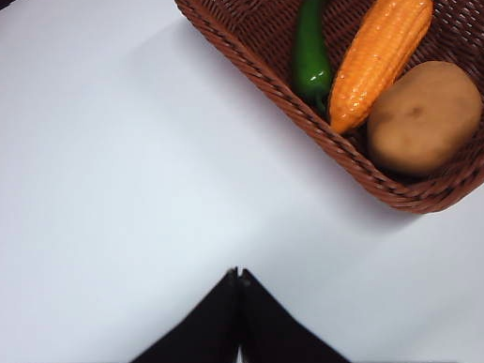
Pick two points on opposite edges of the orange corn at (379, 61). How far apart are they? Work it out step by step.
Actual size ~ 4.0 cm
Edge pixels: (352, 44), (399, 73)
Size in the image = sqrt((399 - 352)**2 + (73 - 44)**2) = 55 px
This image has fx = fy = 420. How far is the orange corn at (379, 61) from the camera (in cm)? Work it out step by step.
Distance = focal length * actual size / size in the image = 420 * 4.0 / 55 = 30.5 cm
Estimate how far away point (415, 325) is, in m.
0.287
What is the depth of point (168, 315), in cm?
31.6
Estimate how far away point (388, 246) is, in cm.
31.2
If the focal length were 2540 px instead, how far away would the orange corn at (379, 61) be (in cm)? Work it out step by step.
Distance = focal length * actual size / size in the image = 2540 * 4.0 / 55 = 184.7 cm
